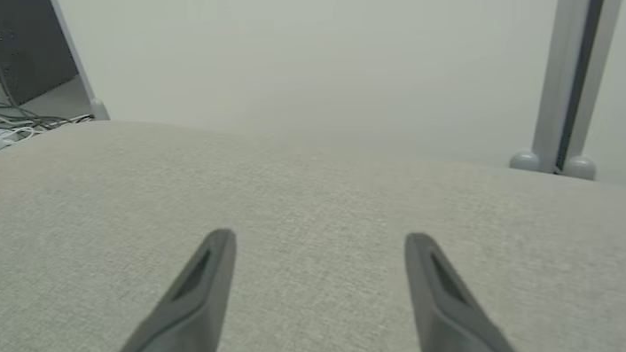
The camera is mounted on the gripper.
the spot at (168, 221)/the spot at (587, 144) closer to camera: the spot at (168, 221)
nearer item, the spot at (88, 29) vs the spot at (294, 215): the spot at (294, 215)
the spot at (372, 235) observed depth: 28 cm
